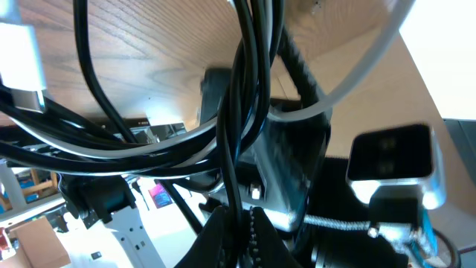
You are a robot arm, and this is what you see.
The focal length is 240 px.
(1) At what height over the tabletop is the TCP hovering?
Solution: About 16.5 centimetres.
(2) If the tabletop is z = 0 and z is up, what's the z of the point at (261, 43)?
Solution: About 10.3 centimetres.
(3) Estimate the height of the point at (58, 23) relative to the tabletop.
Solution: About 0.0 centimetres.
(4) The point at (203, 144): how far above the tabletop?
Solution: About 13.1 centimetres.
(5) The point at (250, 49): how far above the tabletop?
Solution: About 10.4 centimetres.
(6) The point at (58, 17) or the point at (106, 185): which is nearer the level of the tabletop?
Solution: The point at (58, 17).
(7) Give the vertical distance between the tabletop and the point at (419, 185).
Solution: About 19.2 centimetres.
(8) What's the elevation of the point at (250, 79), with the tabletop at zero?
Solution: About 11.5 centimetres.
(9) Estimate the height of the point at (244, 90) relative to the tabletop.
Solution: About 11.8 centimetres.
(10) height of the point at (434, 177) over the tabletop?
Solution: About 19.1 centimetres.
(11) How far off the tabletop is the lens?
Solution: About 13.5 centimetres.
